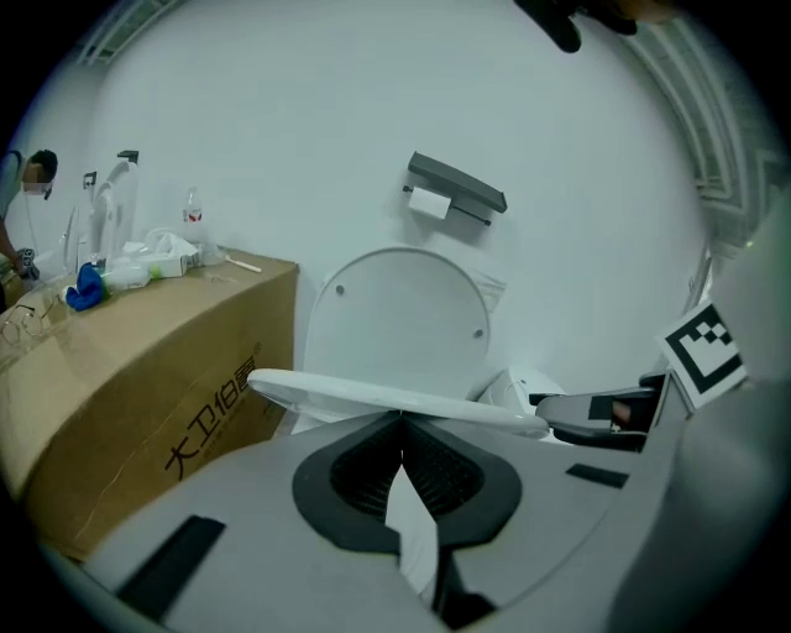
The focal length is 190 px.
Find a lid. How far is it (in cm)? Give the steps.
Position in the image: (402, 319)
Edges: (317, 302), (488, 333)
Apparent size = sqrt((488 - 317)^2 + (333 - 302)^2) = 174 px
Physical size: about 33.5 cm
Distance from the camera = focal length * physical size / apparent size = 190 * 33.5 / 174 = 36.6 cm
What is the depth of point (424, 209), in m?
0.458
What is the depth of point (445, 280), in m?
0.319
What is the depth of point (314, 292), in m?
0.630
